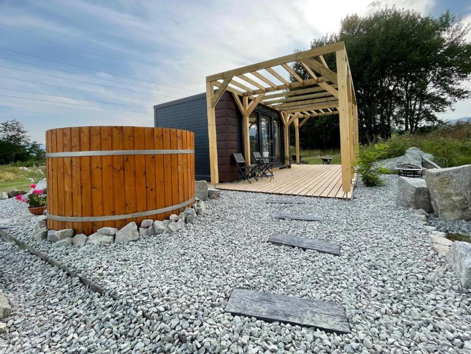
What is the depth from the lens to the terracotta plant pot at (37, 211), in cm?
332.2
